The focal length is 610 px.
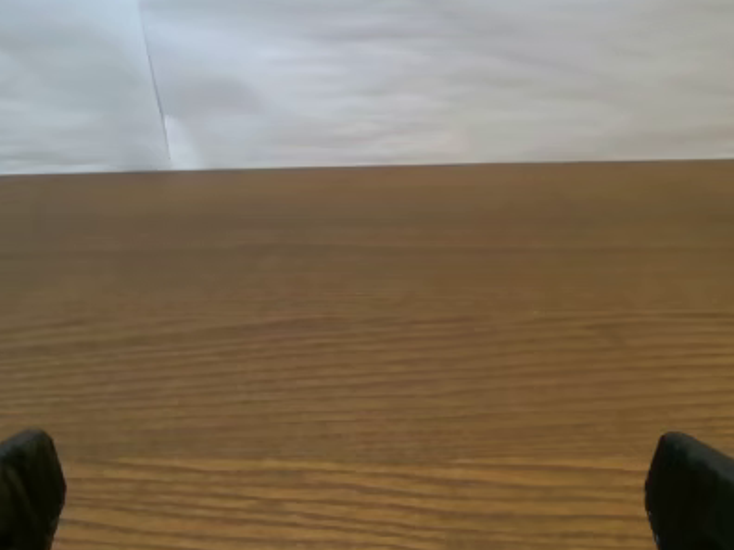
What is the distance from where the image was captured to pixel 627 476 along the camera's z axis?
300mm

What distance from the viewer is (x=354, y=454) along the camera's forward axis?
316 millimetres

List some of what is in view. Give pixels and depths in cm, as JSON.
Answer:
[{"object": "pale wall", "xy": [505, 49], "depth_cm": 56.7}]

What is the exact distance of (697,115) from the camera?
1.964ft

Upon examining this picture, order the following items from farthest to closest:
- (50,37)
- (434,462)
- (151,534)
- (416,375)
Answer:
1. (50,37)
2. (416,375)
3. (434,462)
4. (151,534)

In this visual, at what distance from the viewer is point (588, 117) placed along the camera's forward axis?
23.70 inches

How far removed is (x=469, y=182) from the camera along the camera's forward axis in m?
0.596

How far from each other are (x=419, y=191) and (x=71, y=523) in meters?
0.403

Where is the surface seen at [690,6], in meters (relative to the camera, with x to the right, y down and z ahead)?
(0.287, -0.239, 0.543)

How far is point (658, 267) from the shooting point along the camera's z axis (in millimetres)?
459

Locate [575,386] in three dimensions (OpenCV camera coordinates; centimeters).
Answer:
(12.1, 6.5, 35.5)

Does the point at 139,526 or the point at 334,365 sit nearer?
the point at 139,526

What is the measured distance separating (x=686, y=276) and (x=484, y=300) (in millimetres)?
153

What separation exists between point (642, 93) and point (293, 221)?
1.170 feet

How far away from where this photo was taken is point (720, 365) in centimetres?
36.7

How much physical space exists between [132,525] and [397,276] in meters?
0.248

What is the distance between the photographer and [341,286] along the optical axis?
17.65 inches

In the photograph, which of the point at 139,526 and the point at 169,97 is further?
the point at 169,97
